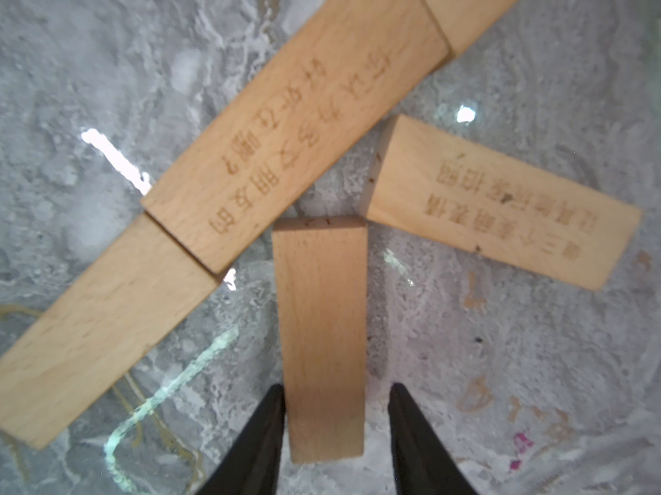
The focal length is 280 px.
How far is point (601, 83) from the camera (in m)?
0.08
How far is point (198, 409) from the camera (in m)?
0.10
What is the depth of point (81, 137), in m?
0.07
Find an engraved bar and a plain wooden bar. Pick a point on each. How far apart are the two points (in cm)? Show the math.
Engraved bar: pixel (504, 201), depth ~ 7.2 cm
Plain wooden bar: pixel (323, 326), depth ~ 7.8 cm
Gap across the image ~ 5.7 cm
Depth gap = 7.8 - 7.2 = 0.6 cm
Distance = sqrt(gap across the image**2 + depth gap**2) = sqrt(5.7**2 + 0.6**2) = 5.7 cm
